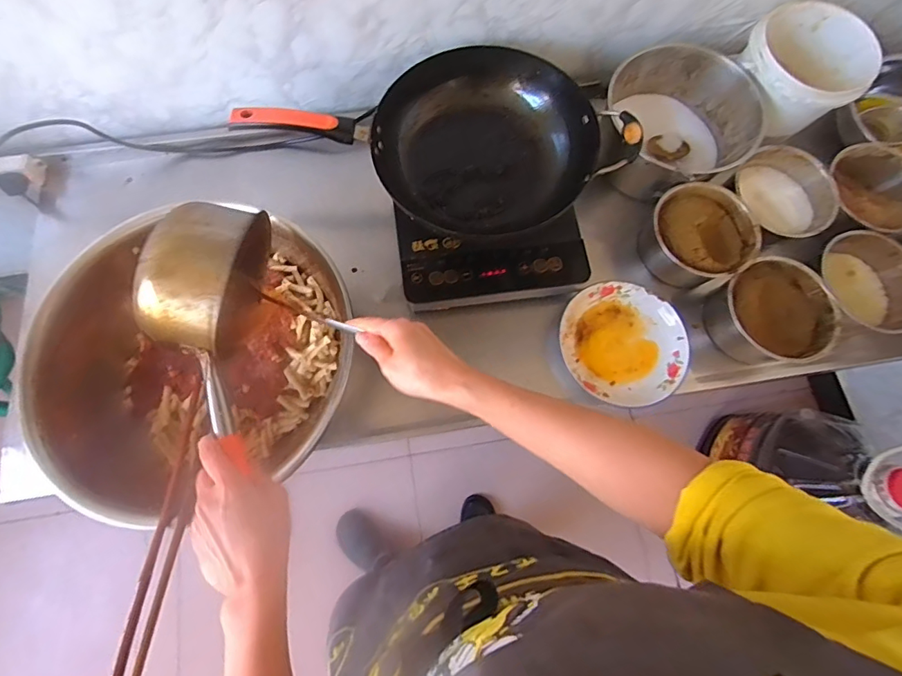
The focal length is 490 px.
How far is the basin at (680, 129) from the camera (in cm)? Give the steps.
Edges: (607, 104), (765, 104)
True size ≈ 26.1 cm
Size in the image = 765 − 607 = 158 px
Depth = focal length × true size / size in the image = 490 × 26.1 / 158 = 80.9 cm
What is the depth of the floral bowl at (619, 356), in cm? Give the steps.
Edges: (559, 346), (690, 346)
True size ≈ 19.6 cm
Size in the image = 690 − 559 = 131 px
Depth = focal length × true size / size in the image = 490 × 19.6 / 131 = 73.3 cm
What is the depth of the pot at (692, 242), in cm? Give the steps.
Edges: (637, 240), (761, 240)
True size ≈ 19.4 cm
Size in the image = 761 − 637 = 124 px
Depth = focal length × true size / size in the image = 490 × 19.4 / 124 = 76.7 cm
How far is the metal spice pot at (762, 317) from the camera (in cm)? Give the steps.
Edges: (701, 314), (840, 314)
True size ≈ 20.4 cm
Size in the image = 840 − 701 = 139 px
Depth = focal length × true size / size in the image = 490 × 20.4 / 139 = 71.9 cm
